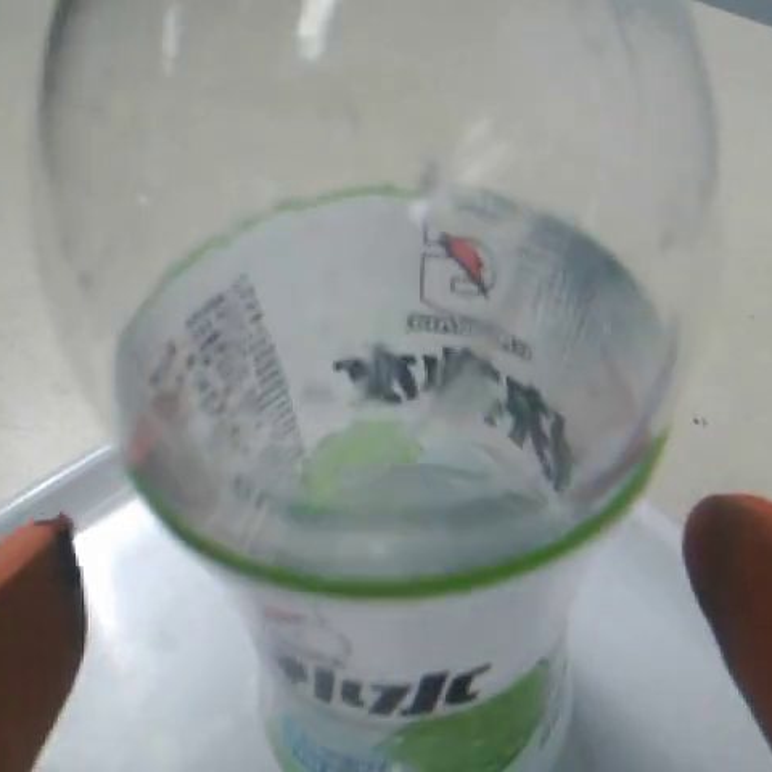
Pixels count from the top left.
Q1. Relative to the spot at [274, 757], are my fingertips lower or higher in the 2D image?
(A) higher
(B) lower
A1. A

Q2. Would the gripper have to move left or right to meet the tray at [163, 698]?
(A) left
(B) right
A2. A

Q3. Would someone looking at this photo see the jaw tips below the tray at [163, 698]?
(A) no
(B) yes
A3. A

